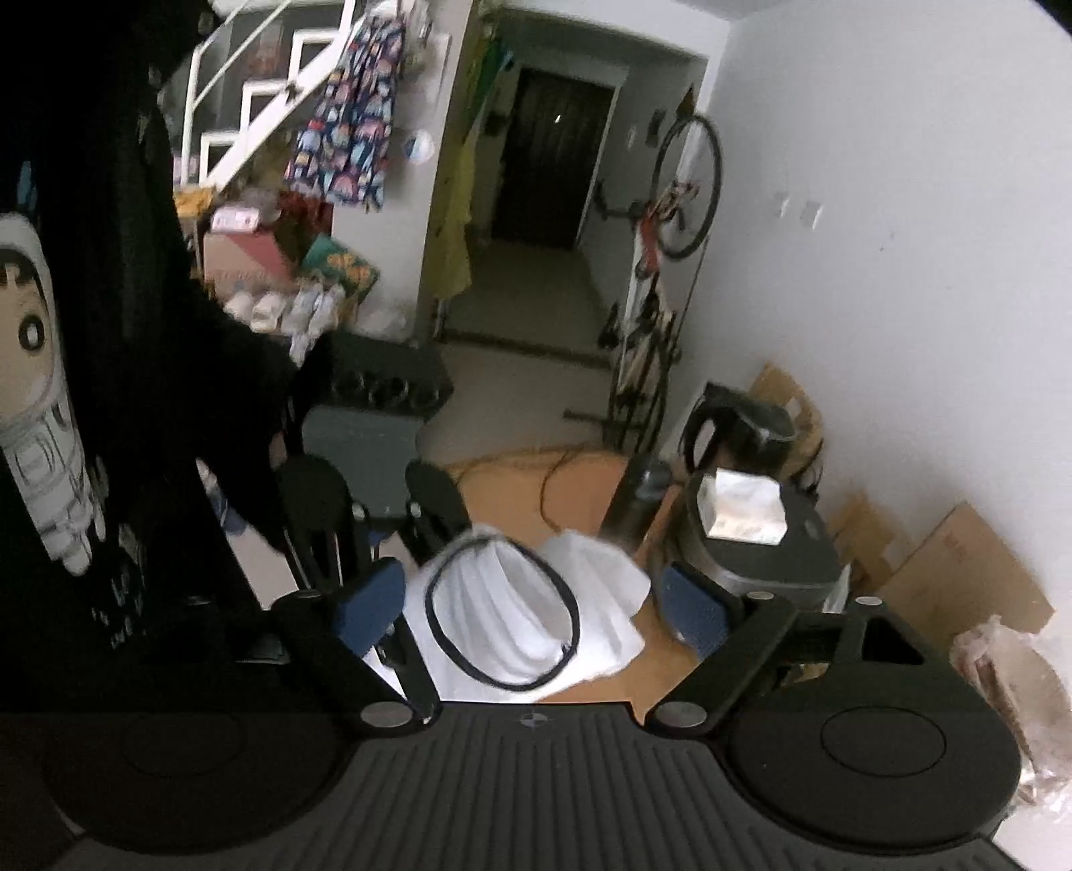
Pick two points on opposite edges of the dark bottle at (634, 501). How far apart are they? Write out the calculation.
True size ≈ 7.0 cm
Opposite edges: (615, 492), (657, 512)
Size in the image = √((657 − 615)² + (512 − 492)²) = 47 px
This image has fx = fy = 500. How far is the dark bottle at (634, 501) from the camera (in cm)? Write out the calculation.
Depth = focal length × true size ÷ size in the image = 500 × 7.0 ÷ 47 = 74.5 cm
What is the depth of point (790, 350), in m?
1.397
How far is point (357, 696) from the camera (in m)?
0.060
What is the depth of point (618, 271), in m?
3.326
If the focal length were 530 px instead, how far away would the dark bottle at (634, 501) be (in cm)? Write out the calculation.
Depth = focal length × true size ÷ size in the image = 530 × 7.0 ÷ 47 = 78.9 cm
